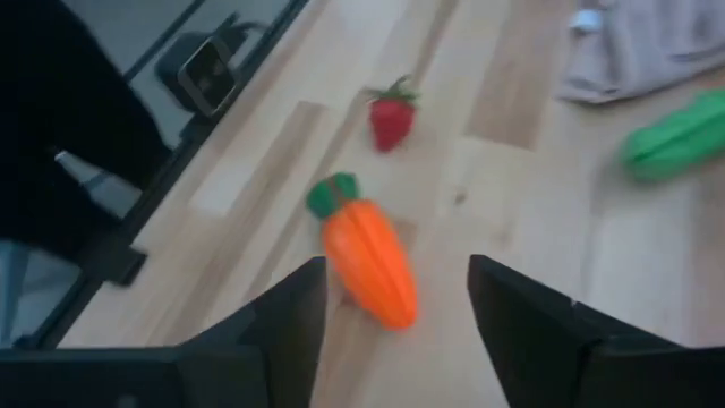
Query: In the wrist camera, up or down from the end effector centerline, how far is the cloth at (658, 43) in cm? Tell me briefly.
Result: You need 7.2 cm up.
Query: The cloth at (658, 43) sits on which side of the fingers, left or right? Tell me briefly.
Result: Should be right.
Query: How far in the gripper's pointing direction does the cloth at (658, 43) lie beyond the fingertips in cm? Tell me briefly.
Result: 16.8 cm forward.
